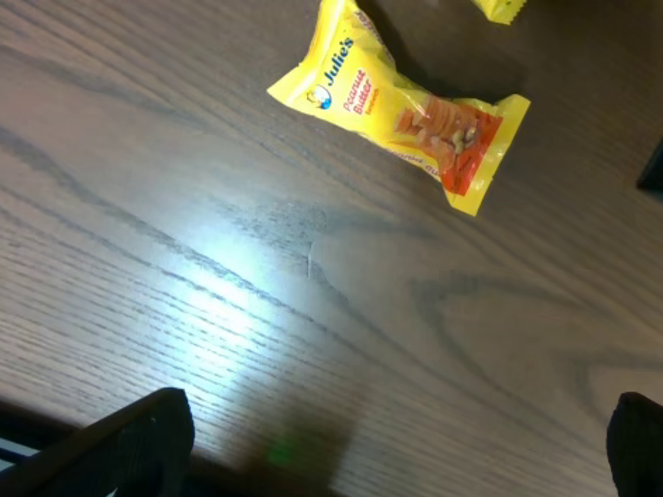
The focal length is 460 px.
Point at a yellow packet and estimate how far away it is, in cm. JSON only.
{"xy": [452, 135], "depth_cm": 22.0}
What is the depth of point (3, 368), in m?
0.261
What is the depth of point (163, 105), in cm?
23.9
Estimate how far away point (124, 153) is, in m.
0.242
